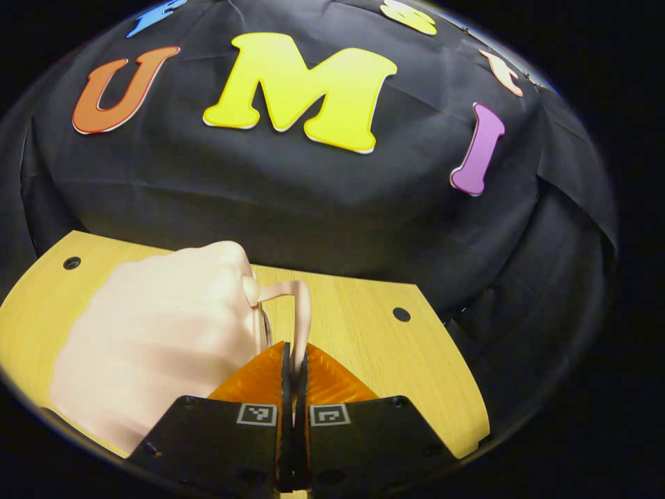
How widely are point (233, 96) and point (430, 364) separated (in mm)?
726

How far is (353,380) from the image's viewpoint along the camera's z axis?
0.090 metres

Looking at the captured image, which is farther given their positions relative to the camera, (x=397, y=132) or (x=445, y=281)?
(x=445, y=281)

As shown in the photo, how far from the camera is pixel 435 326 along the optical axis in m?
0.504

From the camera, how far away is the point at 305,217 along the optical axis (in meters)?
0.468

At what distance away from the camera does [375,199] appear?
0.475 meters

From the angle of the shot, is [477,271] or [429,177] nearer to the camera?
[429,177]

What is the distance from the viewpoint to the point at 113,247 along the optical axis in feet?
1.170

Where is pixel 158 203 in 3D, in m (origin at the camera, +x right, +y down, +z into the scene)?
(-0.376, -0.120, 0.366)

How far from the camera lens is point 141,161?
302 mm

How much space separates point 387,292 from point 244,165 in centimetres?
48.7

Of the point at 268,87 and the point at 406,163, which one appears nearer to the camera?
the point at 268,87

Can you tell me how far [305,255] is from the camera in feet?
1.757

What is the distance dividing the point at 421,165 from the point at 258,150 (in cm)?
35.3

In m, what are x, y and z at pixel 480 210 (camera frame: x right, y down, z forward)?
(0.453, -0.133, 0.554)

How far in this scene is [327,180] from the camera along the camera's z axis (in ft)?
1.402

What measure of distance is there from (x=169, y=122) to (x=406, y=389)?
741mm
